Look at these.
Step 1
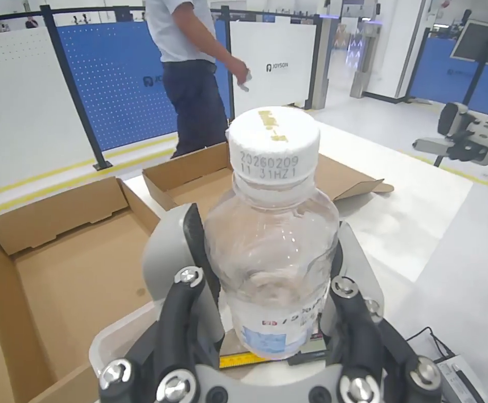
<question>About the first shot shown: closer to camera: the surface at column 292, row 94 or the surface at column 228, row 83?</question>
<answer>the surface at column 228, row 83</answer>
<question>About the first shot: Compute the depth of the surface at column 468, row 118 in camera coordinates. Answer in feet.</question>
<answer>1.2 feet</answer>
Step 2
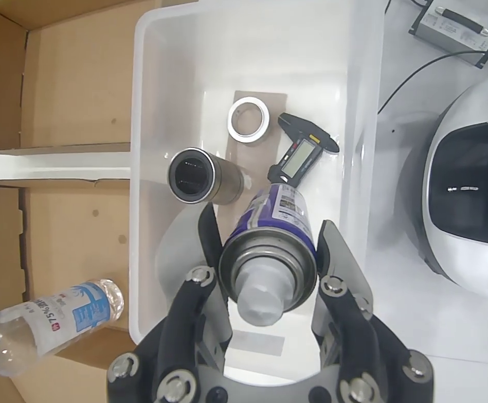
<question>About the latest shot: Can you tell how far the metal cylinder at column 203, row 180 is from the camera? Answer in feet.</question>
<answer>0.8 feet</answer>
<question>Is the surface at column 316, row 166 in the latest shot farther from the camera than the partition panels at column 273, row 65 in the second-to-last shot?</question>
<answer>no</answer>
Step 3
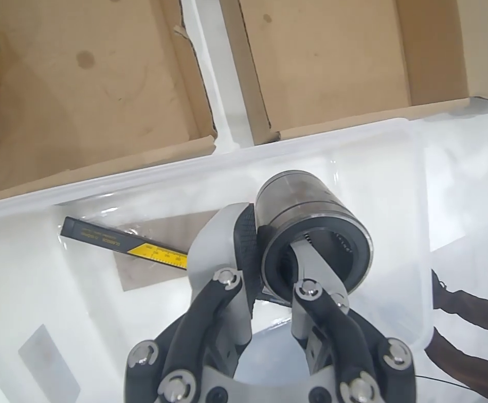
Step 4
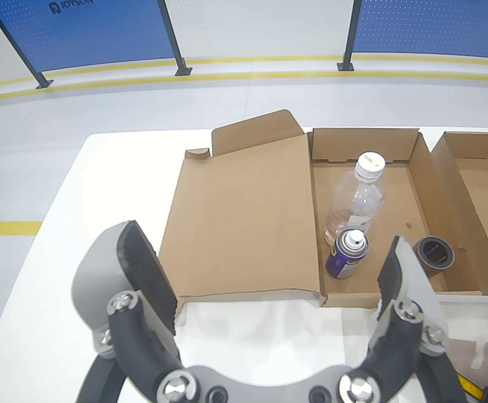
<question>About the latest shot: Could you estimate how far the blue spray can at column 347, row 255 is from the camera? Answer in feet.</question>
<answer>1.0 feet</answer>
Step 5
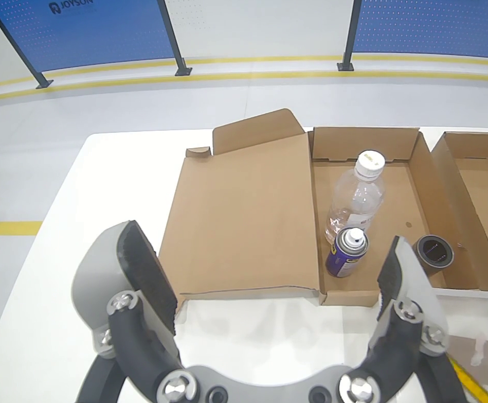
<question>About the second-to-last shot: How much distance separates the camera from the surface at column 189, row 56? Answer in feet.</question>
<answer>7.8 feet</answer>
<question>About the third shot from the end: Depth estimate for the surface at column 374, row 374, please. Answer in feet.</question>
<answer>0.2 feet</answer>
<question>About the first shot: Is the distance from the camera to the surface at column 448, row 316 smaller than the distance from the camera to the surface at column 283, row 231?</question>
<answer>no</answer>
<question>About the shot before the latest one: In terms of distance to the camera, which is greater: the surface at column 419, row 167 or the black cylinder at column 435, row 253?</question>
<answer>the surface at column 419, row 167</answer>
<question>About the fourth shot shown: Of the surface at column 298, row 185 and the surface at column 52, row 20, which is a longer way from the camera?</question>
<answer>the surface at column 52, row 20</answer>
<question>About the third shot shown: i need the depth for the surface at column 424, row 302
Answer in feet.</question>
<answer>0.6 feet</answer>
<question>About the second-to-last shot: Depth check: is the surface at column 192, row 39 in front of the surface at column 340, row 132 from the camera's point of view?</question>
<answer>no</answer>
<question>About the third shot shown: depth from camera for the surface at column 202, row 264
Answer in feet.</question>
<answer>0.4 feet</answer>
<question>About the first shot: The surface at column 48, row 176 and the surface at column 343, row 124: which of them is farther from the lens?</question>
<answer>the surface at column 343, row 124</answer>
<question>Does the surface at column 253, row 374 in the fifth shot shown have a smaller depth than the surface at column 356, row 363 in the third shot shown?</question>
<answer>no</answer>
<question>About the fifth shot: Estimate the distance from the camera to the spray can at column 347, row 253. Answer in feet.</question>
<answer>1.0 feet</answer>
